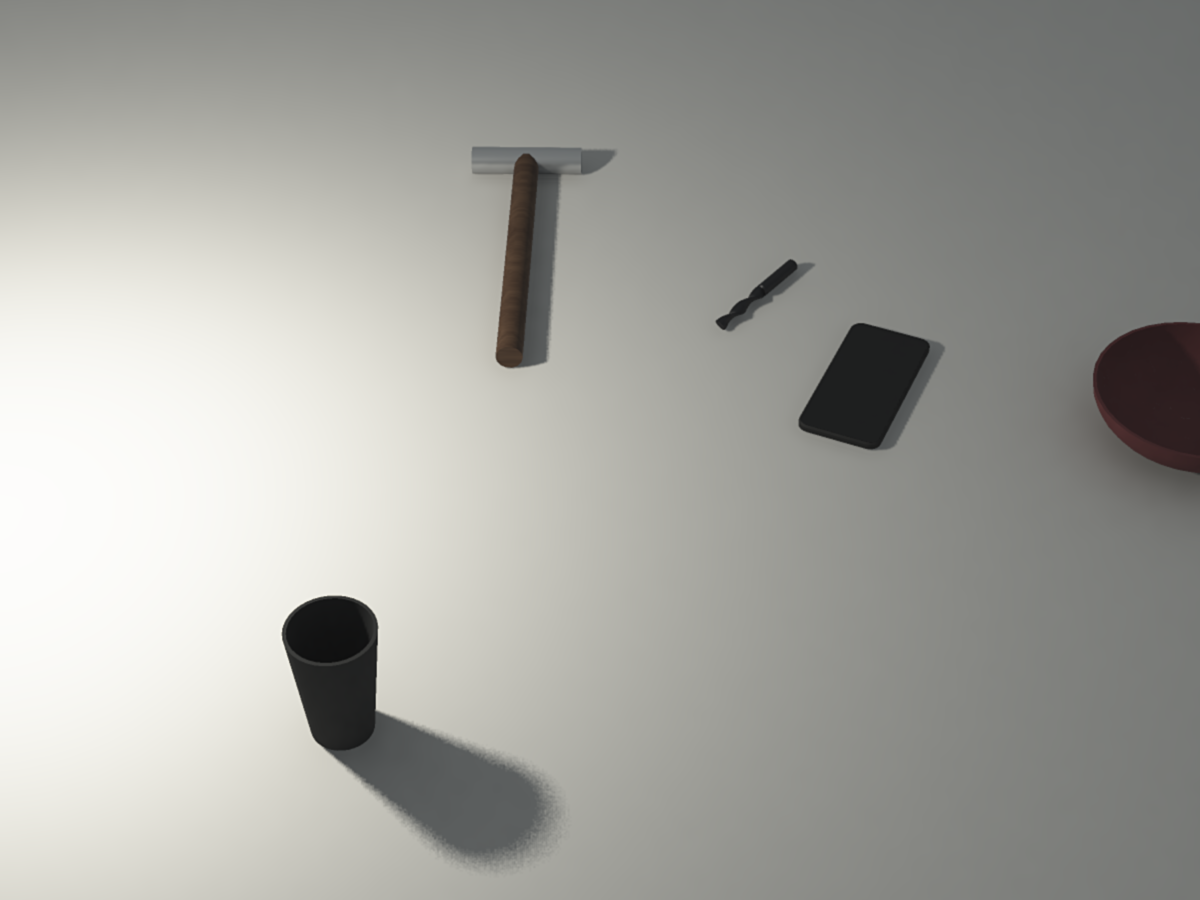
Along the viewing axis, the phone near (864, 386) lies beyond the cup near (336, 685) by 0.36m.
Depth-wise, of the spot at (299, 866) and the hammer near (520, 230), the nearer is the spot at (299, 866).
From the lens, the spot at (879, 399) is about 1.96m away.
The estimated depth of the spot at (1137, 330) from the camera is 1.96m.
In camera coordinates, the spot at (515, 361) has a depth of 2.01m.
The estimated distance from the hammer near (520, 230) to the cup near (336, 685) is 0.64m.
From the phone near (864, 386) to the spot at (515, 361) it is 0.32m.
The spot at (124, 341) is at a depth of 2.05m.
